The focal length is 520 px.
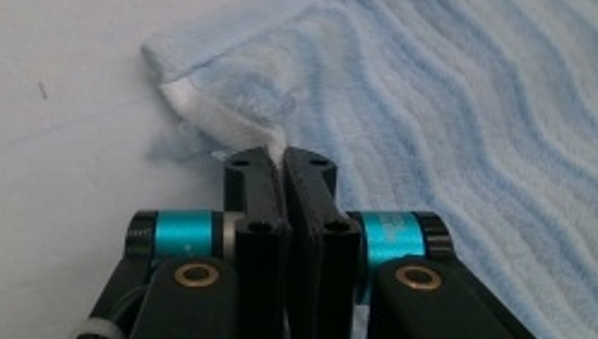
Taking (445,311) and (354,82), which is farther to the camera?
(354,82)

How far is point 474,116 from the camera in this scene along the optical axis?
146 mm

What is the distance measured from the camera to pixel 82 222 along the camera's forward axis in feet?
0.34

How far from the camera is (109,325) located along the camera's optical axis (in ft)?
0.21

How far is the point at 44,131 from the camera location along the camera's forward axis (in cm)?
11.3

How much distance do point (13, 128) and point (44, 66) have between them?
20 millimetres

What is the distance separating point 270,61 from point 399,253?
74 millimetres

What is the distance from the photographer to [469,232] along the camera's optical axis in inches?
4.96

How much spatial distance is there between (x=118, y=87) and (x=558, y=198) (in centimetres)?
11.1

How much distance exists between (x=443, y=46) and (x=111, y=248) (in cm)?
10.9

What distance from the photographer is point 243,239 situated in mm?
77

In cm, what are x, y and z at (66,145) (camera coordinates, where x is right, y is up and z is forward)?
(-5.3, 0.5, 11.3)

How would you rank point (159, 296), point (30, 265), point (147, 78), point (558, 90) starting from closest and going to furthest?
point (159, 296) → point (30, 265) → point (147, 78) → point (558, 90)

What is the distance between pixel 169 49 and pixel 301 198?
7.0cm

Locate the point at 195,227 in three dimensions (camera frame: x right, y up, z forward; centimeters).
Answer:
(-1.6, -0.9, 8.1)

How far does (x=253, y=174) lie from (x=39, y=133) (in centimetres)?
5.6

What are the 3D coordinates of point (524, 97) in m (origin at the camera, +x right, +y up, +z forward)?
(0.061, 0.020, 0.153)

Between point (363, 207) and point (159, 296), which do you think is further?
point (363, 207)

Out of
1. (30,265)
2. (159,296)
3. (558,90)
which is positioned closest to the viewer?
(159,296)

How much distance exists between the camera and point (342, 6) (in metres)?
0.16

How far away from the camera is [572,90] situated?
0.16m

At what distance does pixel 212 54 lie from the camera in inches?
5.38

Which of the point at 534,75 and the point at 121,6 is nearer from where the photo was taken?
the point at 121,6
